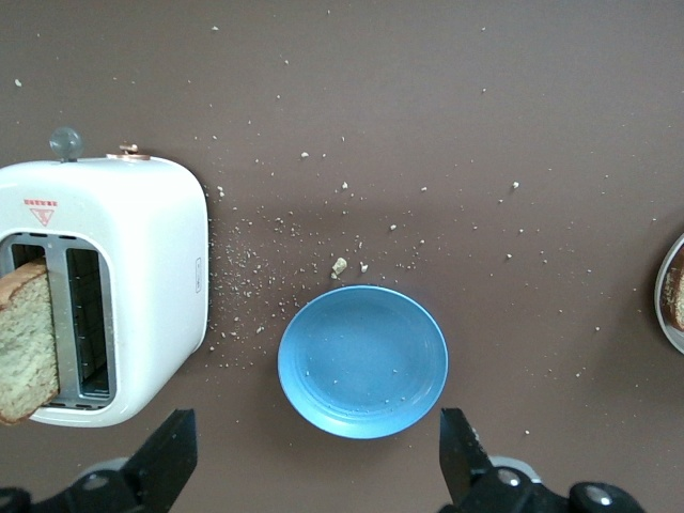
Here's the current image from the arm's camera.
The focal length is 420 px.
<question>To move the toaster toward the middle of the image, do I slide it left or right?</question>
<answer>Right</answer>
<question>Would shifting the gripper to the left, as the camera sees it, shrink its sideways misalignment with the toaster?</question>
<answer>Yes</answer>
